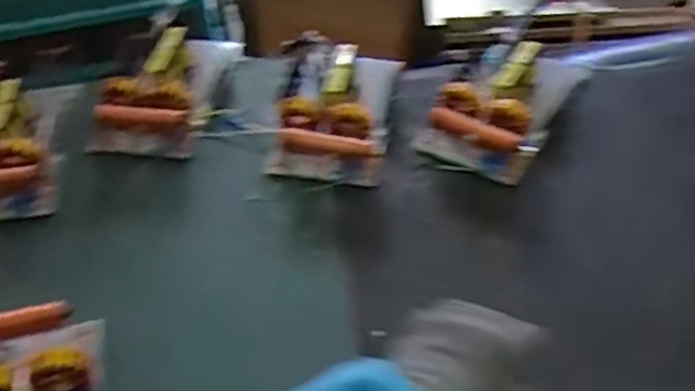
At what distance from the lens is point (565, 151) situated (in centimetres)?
76.7

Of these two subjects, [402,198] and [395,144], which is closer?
[402,198]

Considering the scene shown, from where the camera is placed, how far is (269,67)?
0.92m

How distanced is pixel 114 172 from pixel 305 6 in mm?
534

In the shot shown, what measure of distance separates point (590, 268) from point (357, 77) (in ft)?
1.26

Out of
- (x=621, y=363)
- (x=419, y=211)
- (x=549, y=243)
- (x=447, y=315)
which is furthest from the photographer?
(x=419, y=211)

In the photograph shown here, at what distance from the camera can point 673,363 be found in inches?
22.40

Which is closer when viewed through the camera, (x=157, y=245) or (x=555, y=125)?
(x=157, y=245)

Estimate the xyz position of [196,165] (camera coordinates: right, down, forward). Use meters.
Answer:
(-0.172, -0.034, 0.787)

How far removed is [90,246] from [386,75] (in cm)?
40.9

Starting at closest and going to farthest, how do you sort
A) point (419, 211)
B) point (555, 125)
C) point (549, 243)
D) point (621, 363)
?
point (621, 363) < point (549, 243) < point (419, 211) < point (555, 125)

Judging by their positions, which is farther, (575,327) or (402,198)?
(402,198)

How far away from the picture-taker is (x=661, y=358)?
22.53 inches

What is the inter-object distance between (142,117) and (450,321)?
47.9 cm

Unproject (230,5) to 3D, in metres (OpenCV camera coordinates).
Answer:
(-0.313, -0.509, 1.845)

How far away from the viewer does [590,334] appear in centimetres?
59.0

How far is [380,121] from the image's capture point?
32.05 inches

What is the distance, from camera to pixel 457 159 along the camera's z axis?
771mm

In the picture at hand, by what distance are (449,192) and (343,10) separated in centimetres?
55.8

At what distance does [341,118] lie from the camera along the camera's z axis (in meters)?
0.79

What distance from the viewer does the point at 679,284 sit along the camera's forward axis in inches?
24.32

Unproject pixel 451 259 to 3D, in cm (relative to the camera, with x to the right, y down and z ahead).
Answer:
(10.2, 6.2, 67.5)

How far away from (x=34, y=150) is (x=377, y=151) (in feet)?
1.25
